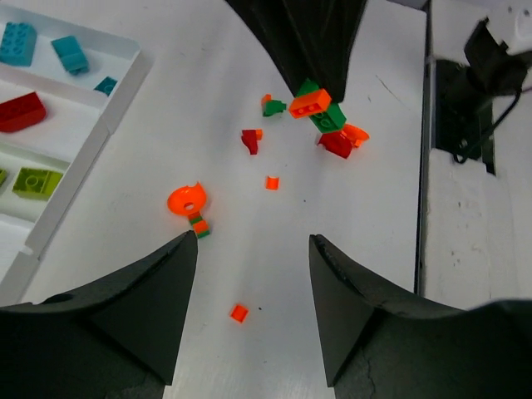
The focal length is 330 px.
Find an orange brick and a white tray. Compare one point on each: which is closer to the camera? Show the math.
Orange brick: pixel (312, 103), depth ≈ 18.0 cm
White tray: pixel (65, 143), depth ≈ 41.7 cm
Comparison: 18.0 < 41.7
Closer to the camera: orange brick
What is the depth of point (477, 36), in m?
0.432
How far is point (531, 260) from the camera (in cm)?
45.7
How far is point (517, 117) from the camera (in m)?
0.564
